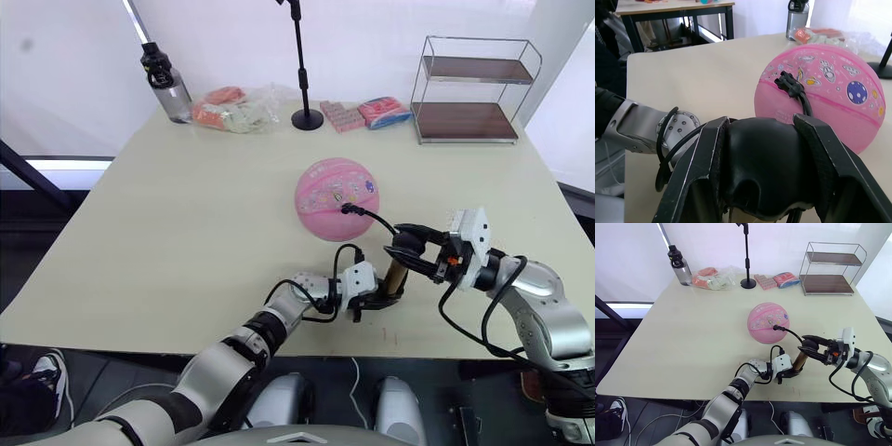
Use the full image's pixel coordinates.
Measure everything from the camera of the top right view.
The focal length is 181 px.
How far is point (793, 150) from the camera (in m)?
0.07
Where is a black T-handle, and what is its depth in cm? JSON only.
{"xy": [762, 162], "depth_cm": 6.6}
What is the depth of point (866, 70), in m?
0.22
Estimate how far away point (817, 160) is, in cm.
6.6
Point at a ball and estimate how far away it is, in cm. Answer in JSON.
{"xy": [836, 92], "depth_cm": 20.5}
